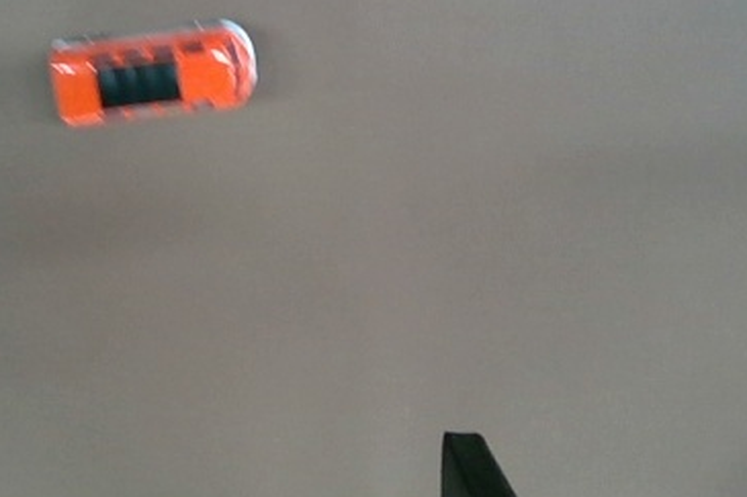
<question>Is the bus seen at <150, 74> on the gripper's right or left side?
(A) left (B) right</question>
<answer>A</answer>
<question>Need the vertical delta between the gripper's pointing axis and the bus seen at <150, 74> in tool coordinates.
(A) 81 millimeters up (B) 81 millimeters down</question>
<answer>A</answer>
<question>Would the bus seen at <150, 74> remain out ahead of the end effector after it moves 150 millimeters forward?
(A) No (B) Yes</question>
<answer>B</answer>
